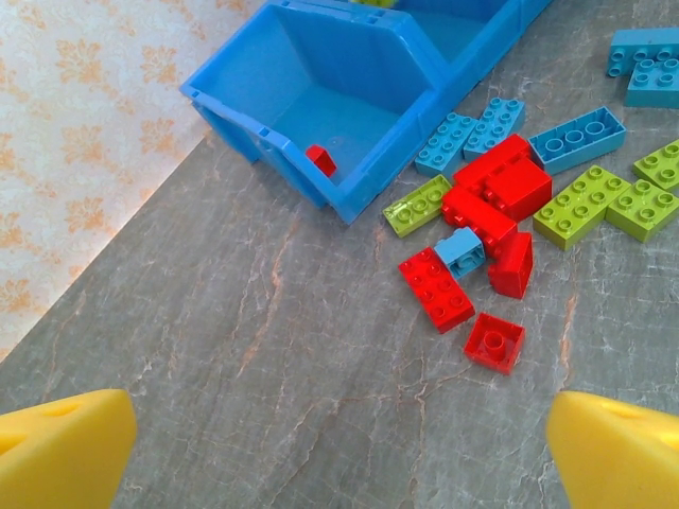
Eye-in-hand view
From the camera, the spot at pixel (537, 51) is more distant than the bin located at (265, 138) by seven centimetres.
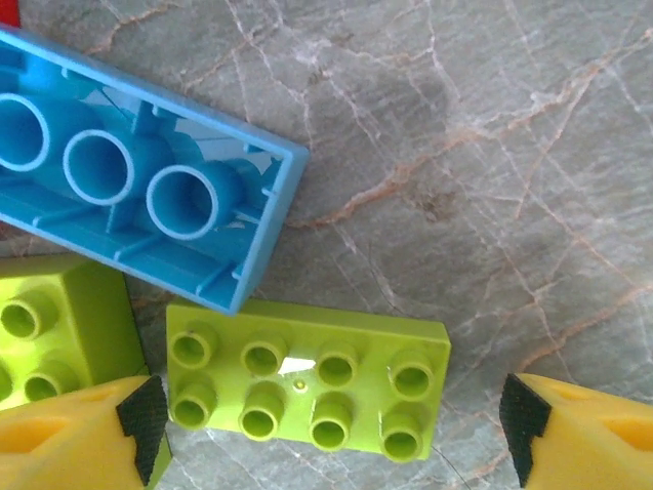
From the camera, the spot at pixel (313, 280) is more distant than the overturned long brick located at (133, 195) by two centimetres.
